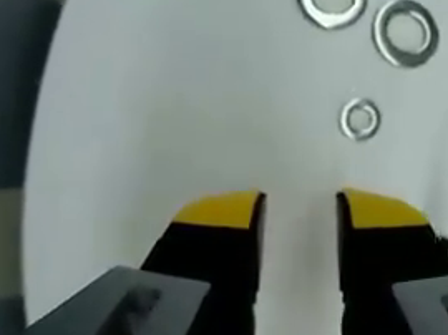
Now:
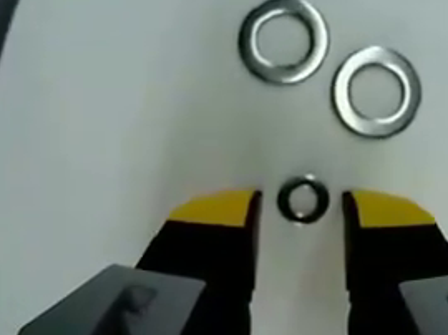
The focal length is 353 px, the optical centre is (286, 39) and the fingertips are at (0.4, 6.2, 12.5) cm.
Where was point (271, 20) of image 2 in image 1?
out of view
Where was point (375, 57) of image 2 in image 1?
[403, 5]
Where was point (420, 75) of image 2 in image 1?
[435, 20]
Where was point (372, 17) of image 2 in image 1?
out of view
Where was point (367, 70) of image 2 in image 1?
[397, 15]
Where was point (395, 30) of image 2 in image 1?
out of view
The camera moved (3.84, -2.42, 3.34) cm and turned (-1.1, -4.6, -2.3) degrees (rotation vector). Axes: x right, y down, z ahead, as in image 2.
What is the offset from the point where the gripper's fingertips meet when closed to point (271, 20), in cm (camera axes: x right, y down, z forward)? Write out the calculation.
In image 1: out of view, so can't triangulate
Estimated depth ≈ 14.1 cm
Right of the camera = (x − centre x) × depth ÷ focal length = (271 − 286) × 14.1 ÷ 353 = -0.6 cm
Down from the camera = (y − centre y) × depth ÷ focal length = (20 − 39) × 14.1 ÷ 353 = -0.8 cm
From the fingertips = (right, down, depth) − fingertips = (-0.6, -0.8, 14.1) − (0.4, 6.2, 12.5) = (-1.0, -7.0, 1.6) cm
Between the fingers? no
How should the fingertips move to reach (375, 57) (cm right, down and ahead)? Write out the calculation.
In image 1: (403, 5)
Lens distortion: small
Corrected for the turn = (403, 5) rotated by (1.1, 4.6, 2.3) degrees = (437, 2)
Parallax in x = 437 − 375 = 62 px
Pixels from centre = 437 − 286 = 151 px
Depth = (focal length × move right − pixels from centre × move ahead) ÷ parallax = (353 × 3.84 − 151 × 3.34) ÷ 62 = (1355.52 − 504.34) ÷ 62 = 851.18 ÷ 62 = 13.7 cm
Right of the camera = (x − centre x) × depth ÷ focal length = (375 − 286) × 13.7 ÷ 353 = 3.5 cm
Down from the camera = (y − centre y) × depth ÷ focal length = (57 − 39) × 13.7 ÷ 353 = 0.7 cm
From the fingertips = (right, down, depth) − fingertips = (3.5, 0.7, 13.7) − (0.4, 6.2, 12.5) = (3.1, -5.5, 1.2) cm
Between the fingers? no
